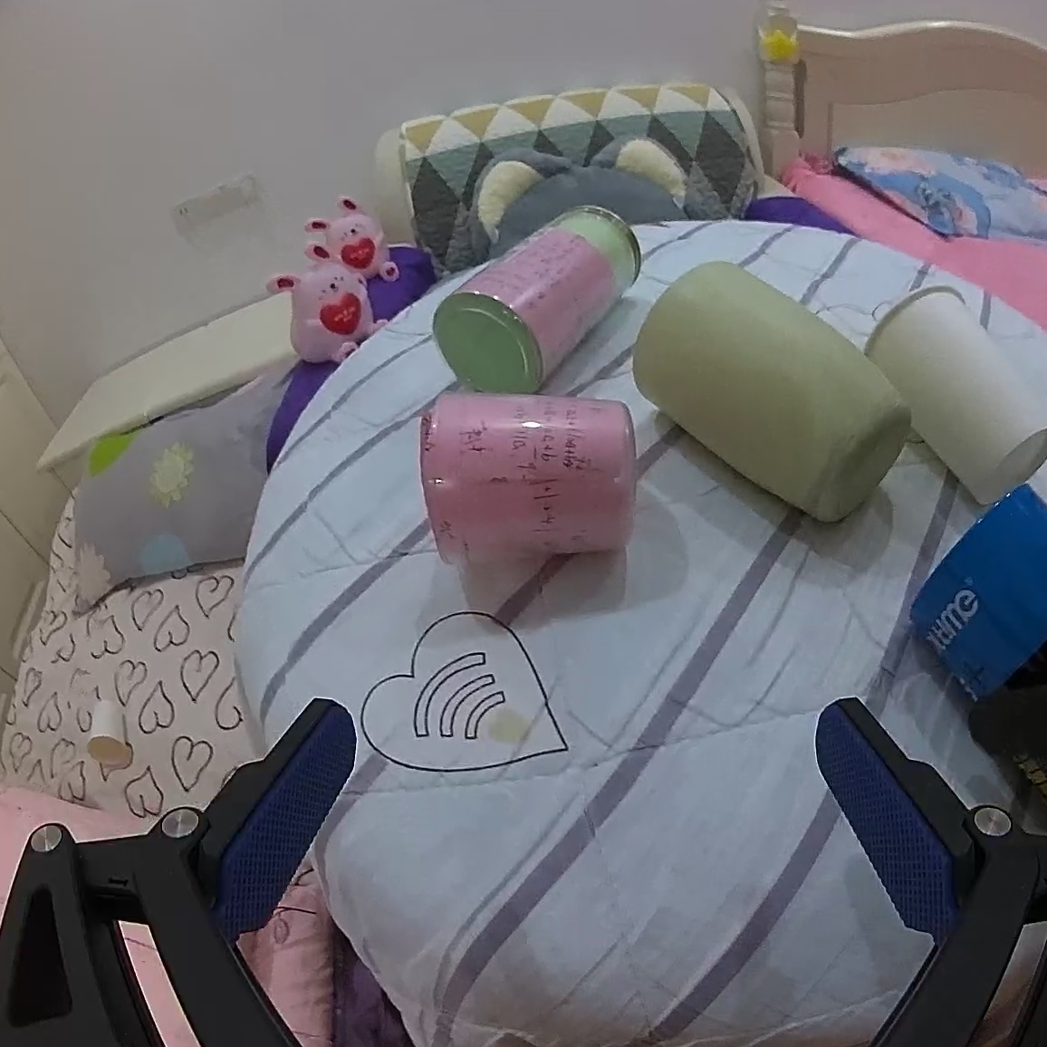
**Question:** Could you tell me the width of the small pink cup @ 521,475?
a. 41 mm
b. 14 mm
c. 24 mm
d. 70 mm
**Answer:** d

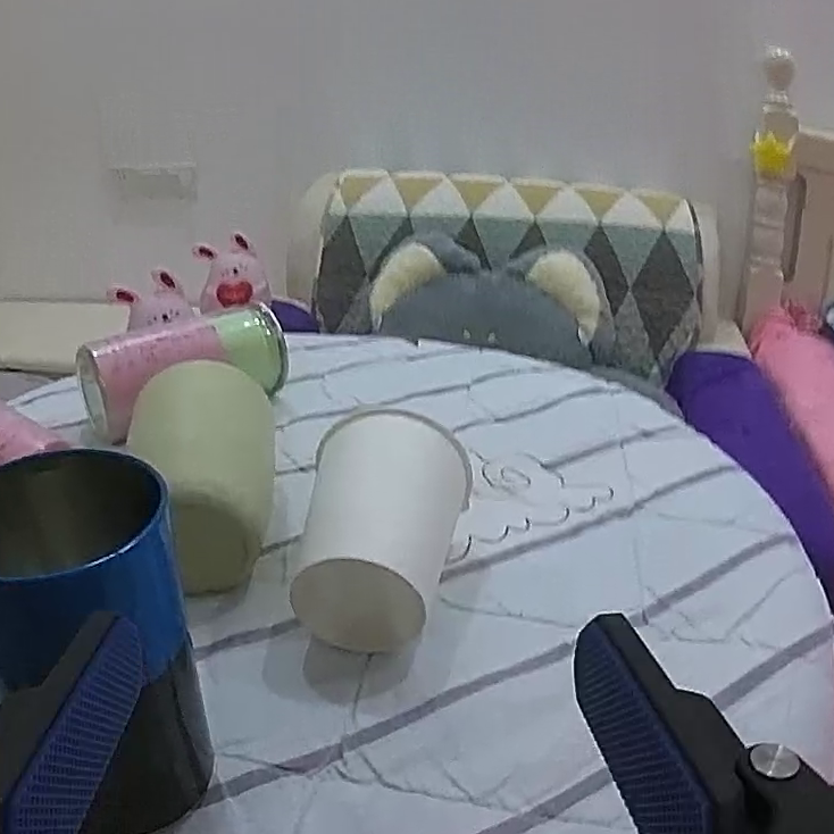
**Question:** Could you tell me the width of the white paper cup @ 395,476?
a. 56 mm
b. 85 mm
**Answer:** a

